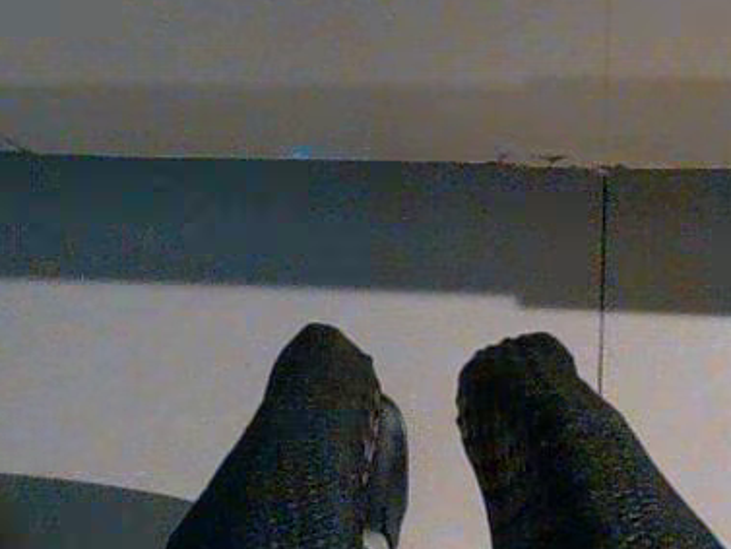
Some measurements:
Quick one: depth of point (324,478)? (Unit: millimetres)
About 69 mm

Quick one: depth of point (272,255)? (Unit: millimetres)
About 596 mm

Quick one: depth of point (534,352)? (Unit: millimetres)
About 90 mm

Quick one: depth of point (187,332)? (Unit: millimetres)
About 599 mm

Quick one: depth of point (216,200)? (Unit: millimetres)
About 603 mm

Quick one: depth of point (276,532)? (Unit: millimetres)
About 62 mm

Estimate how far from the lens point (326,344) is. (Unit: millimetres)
About 102 mm

